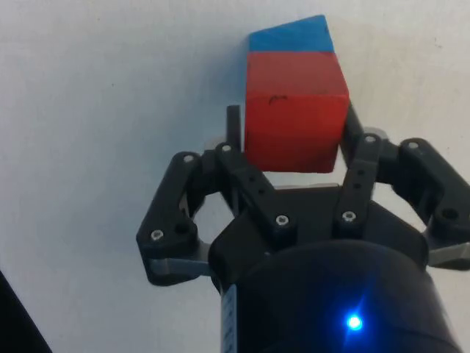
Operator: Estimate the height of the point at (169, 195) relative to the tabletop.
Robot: It's 15.9 centimetres up.
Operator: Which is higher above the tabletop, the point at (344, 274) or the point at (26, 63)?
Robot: The point at (344, 274) is higher.
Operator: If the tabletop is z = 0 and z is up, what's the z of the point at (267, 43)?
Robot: Its height is 2.2 centimetres.
